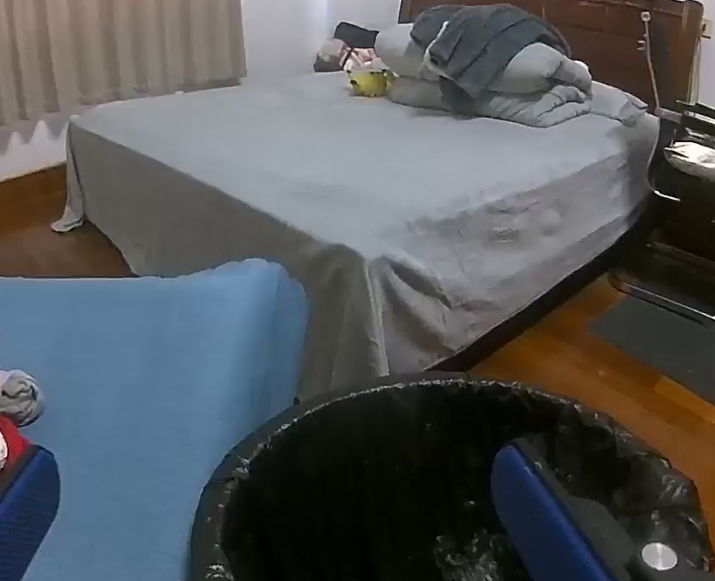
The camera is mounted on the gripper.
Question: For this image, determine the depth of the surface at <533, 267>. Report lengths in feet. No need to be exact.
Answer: ~4 feet

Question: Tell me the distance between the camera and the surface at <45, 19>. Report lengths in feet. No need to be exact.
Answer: ~6 feet

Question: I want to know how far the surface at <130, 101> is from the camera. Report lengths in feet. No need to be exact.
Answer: ~6 feet

